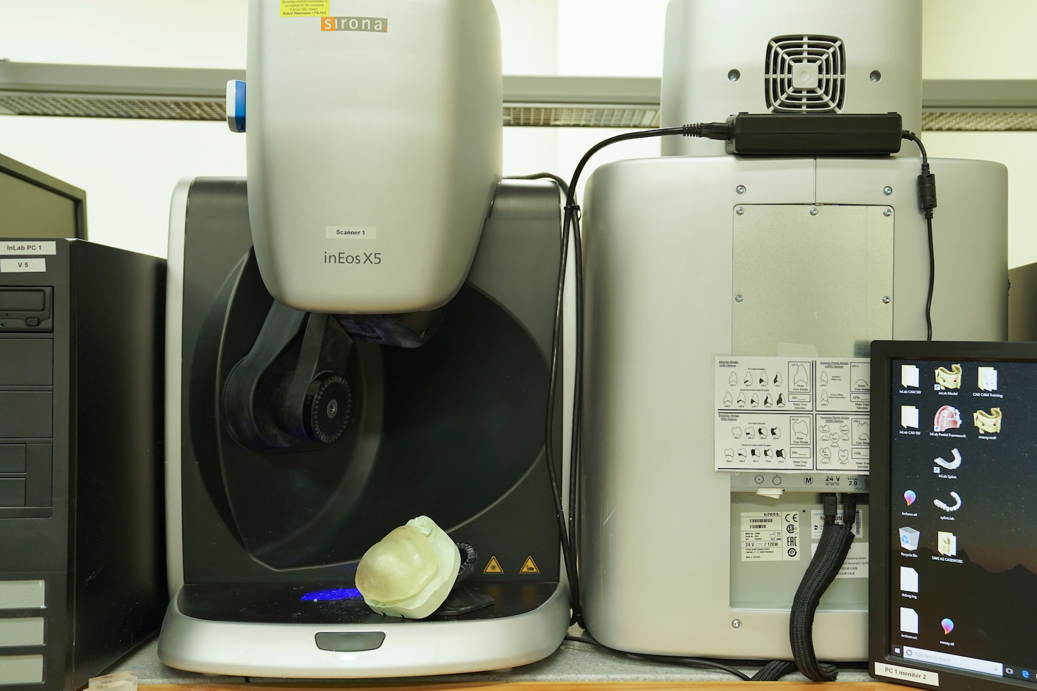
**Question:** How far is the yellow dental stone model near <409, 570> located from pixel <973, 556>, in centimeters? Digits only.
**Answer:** 46.9

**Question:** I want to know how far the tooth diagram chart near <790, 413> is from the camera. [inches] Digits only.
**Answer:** 30.1

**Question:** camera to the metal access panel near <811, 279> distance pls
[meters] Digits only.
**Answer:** 0.771

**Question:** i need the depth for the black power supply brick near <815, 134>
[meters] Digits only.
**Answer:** 0.764

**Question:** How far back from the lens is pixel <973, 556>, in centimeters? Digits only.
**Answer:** 69.9

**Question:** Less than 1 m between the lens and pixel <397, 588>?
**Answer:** yes

